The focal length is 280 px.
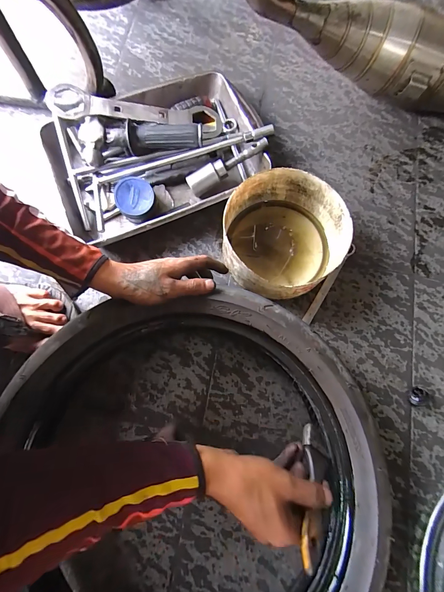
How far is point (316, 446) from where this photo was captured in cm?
33.7

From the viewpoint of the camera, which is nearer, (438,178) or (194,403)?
(194,403)

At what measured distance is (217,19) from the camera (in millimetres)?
587

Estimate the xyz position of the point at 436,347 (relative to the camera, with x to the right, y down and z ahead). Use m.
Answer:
(0.331, 0.079, 0.436)

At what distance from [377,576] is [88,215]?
23.74 inches

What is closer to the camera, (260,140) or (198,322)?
(198,322)

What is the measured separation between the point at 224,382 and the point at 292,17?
1.684 ft

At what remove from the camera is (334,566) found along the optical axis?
0.987 feet

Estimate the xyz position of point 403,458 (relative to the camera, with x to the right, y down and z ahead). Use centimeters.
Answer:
(25.5, 22.9, 39.7)

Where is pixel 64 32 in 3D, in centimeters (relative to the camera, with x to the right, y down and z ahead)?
(-29.4, -49.1, 52.5)

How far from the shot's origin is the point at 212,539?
1.219 ft

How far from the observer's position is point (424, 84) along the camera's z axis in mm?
450

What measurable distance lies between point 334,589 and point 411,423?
0.757 feet

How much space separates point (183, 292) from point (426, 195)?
18.49 inches

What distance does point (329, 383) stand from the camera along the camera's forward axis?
0.339 metres

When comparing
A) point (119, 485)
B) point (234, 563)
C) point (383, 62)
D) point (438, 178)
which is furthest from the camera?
point (438, 178)

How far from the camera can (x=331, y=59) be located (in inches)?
17.89

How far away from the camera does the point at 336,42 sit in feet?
1.410

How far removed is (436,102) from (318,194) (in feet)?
0.934

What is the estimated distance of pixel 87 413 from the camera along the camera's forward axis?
1.313ft

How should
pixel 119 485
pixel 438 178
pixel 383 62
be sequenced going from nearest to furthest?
1. pixel 119 485
2. pixel 383 62
3. pixel 438 178

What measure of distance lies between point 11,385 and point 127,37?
2.216ft
